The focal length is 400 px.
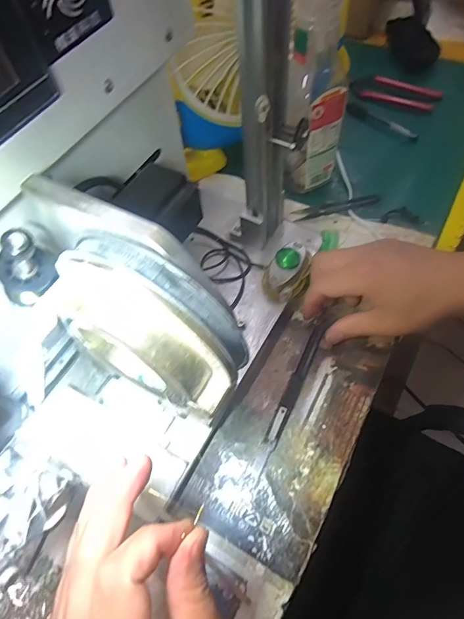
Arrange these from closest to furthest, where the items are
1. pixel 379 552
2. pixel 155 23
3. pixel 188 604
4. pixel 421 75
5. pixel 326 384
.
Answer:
pixel 188 604, pixel 155 23, pixel 326 384, pixel 379 552, pixel 421 75

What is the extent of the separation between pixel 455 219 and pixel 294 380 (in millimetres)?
256

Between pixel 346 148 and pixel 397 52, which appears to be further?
pixel 397 52

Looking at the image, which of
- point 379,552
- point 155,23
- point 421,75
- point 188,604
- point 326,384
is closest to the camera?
point 188,604

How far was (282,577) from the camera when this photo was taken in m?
0.289

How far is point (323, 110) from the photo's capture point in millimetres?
390

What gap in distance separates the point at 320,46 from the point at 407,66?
13.45 inches

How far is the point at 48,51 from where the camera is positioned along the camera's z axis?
0.213m

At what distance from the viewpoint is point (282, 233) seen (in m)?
0.427

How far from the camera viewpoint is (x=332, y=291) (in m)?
0.341

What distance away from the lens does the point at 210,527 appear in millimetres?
309

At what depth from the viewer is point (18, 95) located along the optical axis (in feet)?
0.678

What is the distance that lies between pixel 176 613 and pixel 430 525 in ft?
1.378

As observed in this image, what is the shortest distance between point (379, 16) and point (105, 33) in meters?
0.594

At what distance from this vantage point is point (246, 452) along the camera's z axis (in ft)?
1.093

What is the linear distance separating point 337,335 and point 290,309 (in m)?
0.062

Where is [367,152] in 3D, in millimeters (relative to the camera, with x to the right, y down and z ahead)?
(176, -204, 515)

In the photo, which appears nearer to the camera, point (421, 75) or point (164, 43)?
point (164, 43)

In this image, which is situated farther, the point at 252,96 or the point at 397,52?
the point at 397,52

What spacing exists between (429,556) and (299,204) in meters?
0.448

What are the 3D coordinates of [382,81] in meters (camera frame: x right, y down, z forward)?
(0.216, -0.327, 0.568)

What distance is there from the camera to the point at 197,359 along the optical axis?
20.5cm

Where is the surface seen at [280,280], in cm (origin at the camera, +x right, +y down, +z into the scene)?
(4.5, -2.7, 36.9)
